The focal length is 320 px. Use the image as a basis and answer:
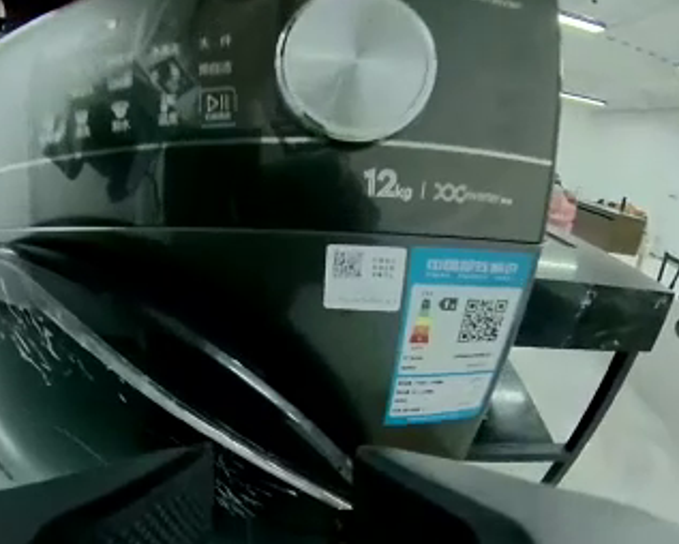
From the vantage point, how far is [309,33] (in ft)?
0.393

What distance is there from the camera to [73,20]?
12.1 cm

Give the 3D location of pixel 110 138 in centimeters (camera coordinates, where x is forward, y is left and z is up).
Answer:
(14.5, 12.3, 7.7)

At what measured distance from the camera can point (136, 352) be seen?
0.126 meters

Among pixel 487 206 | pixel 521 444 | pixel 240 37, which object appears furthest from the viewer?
pixel 521 444

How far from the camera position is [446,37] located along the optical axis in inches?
5.17

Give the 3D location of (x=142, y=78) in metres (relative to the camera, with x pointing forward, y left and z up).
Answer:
(0.134, 0.097, 0.103)

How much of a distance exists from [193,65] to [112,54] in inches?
2.06

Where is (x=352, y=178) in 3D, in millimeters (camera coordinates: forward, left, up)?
(153, -7, 44)

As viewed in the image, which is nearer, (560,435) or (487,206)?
(487,206)

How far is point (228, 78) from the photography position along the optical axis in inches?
5.35

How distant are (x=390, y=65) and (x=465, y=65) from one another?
0.039 meters

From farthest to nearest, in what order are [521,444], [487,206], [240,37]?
[521,444]
[487,206]
[240,37]

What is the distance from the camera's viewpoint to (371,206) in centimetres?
15.7

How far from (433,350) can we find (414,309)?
0.098ft

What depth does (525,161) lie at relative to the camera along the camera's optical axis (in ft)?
0.500

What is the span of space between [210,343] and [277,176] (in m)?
0.085

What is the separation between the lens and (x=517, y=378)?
1.157 metres

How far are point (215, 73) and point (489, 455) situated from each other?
105.1 centimetres

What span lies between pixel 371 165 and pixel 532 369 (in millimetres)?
1397

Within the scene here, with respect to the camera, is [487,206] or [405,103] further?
[487,206]

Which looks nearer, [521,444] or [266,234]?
[266,234]

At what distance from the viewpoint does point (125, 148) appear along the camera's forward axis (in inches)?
5.78
